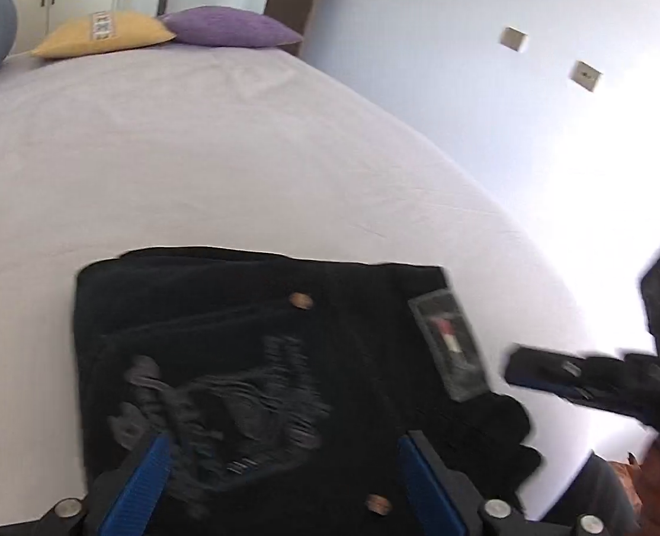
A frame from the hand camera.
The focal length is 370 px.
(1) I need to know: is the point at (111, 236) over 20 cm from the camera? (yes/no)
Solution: Yes.
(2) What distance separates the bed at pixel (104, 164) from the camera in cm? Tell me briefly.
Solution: About 38.8 cm.
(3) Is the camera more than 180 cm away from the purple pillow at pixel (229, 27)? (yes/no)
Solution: No.
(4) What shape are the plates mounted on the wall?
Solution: The wall plates are roughly square.
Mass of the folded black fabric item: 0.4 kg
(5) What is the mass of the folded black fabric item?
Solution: The folded black fabric item has a mass of 0.4 kg.
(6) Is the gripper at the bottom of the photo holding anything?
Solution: It doesn't appear to be holding anything; its open jaws are over the dark folded fabric.
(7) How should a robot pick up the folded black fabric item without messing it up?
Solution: Grip through all the folded layers or support it from underneath, and lift slowly so that it doesn't unfold.
